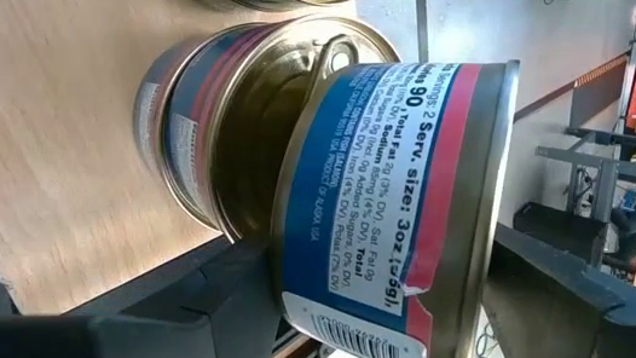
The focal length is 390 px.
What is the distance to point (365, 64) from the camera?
0.316 ft

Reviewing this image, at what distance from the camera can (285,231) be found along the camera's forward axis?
84 millimetres

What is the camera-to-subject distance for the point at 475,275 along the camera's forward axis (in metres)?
0.069

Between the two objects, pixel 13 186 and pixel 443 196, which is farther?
pixel 13 186

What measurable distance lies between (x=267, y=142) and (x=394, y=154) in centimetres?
4.6

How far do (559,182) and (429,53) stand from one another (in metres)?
2.304

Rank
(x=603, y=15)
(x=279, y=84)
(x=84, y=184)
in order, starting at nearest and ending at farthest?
(x=279, y=84) → (x=84, y=184) → (x=603, y=15)

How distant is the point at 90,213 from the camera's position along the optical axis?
0.536 ft

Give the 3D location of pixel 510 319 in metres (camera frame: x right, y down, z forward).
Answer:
(0.041, 0.030, 0.081)

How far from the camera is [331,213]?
80mm

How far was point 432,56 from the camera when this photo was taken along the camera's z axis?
5.790 ft

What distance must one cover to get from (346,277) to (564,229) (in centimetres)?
319.8

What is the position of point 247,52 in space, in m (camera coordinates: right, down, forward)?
(-0.019, -0.034, 0.105)

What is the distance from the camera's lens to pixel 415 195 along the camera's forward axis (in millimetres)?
73

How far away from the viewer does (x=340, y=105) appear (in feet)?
0.282

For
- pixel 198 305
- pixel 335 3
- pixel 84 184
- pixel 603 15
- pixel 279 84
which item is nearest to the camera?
pixel 198 305

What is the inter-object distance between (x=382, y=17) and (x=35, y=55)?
5.051 ft

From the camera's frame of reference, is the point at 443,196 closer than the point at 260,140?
Yes

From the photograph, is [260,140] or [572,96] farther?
[572,96]

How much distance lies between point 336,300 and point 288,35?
2.80 inches

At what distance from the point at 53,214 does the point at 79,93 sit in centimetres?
4.7

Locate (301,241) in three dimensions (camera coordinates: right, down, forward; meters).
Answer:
(-0.003, 0.013, 0.083)

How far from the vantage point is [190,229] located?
191 millimetres
